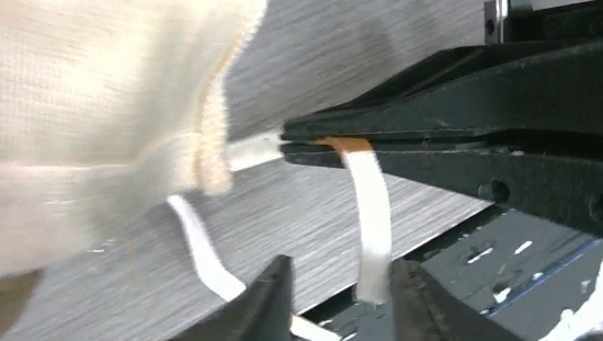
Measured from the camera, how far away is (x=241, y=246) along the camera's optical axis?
0.242m

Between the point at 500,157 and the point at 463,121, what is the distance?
0.016 metres

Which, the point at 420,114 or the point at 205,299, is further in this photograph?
the point at 205,299

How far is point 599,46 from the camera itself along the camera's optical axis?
0.109m

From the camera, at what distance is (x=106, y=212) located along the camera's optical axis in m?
0.093

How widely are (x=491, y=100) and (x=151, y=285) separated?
0.582ft

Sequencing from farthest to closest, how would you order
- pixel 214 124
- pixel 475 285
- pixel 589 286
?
pixel 589 286, pixel 475 285, pixel 214 124

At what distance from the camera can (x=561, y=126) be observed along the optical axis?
120 millimetres

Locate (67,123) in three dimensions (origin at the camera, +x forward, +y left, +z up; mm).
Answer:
(79, 36, 7)

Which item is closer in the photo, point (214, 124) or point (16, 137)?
point (16, 137)

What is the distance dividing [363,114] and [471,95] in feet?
0.122

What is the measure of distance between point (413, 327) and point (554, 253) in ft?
0.844

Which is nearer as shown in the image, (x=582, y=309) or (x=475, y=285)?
(x=475, y=285)

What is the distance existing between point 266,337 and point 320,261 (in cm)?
16.3

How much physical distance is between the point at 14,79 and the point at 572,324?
0.365 meters

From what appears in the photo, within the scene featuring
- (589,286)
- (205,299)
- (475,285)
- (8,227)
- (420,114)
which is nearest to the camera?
(8,227)

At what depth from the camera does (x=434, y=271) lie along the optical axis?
279 millimetres

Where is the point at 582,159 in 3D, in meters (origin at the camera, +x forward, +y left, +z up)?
(0.116, -0.073, 0.003)

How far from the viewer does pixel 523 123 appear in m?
0.129

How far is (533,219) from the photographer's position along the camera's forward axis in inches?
11.53

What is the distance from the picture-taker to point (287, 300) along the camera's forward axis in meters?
0.124

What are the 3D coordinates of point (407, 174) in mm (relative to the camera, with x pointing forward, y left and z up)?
(157, -36, -2)

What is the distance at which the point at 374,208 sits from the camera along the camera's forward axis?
0.142 meters
